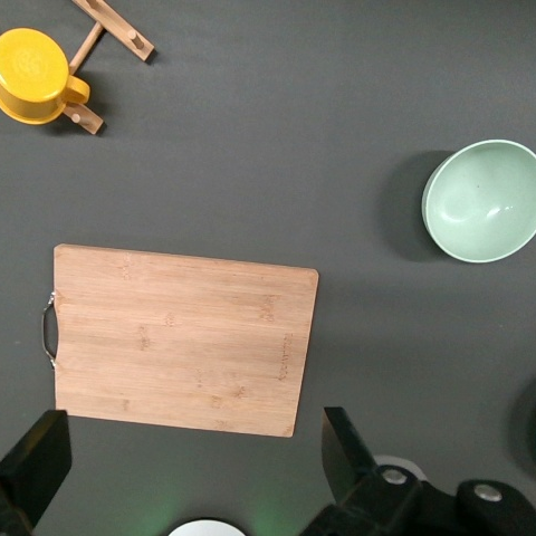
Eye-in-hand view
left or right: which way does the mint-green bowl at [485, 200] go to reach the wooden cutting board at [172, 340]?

Left.

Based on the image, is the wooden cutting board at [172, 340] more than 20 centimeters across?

Yep.

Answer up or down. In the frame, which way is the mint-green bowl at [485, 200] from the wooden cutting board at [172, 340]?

Up.

